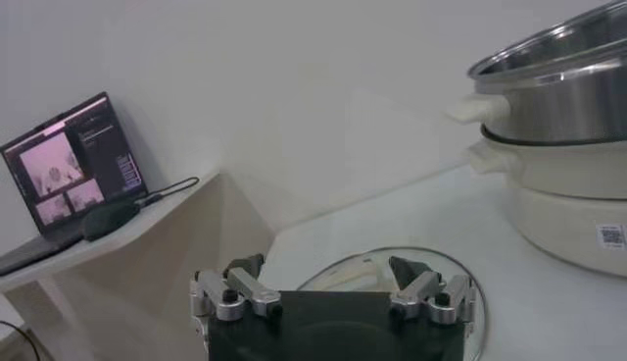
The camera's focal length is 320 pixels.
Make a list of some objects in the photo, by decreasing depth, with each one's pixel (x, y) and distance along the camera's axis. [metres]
1. black laptop: [79, 160]; 0.764 m
2. white electric steamer pot: [551, 106]; 0.268 m
3. stainless steel steamer basket: [565, 83]; 0.250 m

